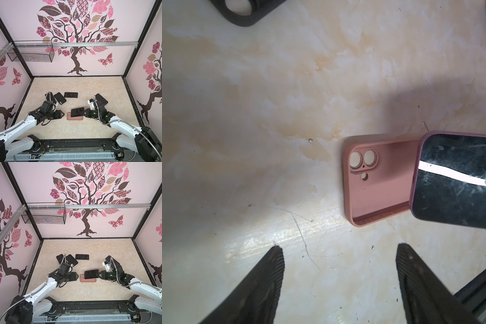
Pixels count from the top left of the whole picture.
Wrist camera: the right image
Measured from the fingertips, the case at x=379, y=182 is 0.11 m away.
